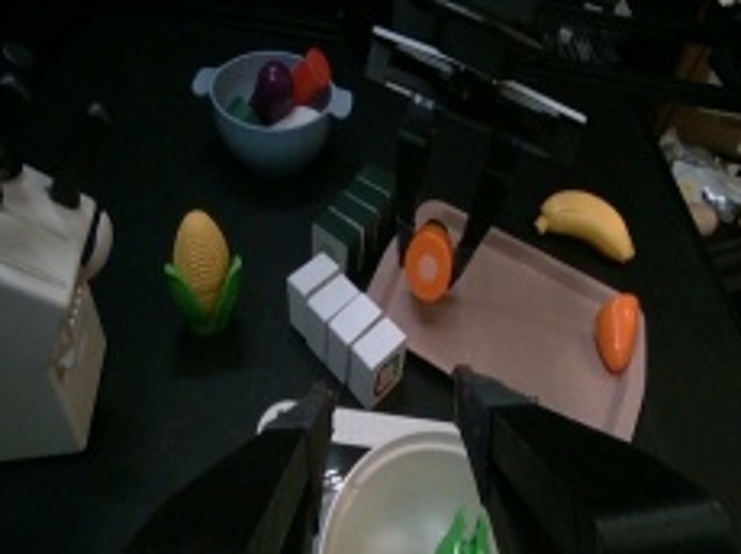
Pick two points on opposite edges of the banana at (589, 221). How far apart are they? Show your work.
Physical size ≈ 9.0 cm
Edge pixels: (545, 205), (630, 236)
Size in pixels = √((630 - 545)² + (236 - 205)²) = 90 px
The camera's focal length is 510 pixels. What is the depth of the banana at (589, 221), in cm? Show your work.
Depth = focal length × physical size / size in pixels = 510 × 9.0 / 90 = 51.0 cm
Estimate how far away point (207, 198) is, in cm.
51.6
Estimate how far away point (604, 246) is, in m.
0.527
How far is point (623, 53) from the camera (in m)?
0.795
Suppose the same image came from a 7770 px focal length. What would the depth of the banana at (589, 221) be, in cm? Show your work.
Depth = focal length × physical size / size in pixels = 7770 × 9.0 / 90 = 777.0 cm
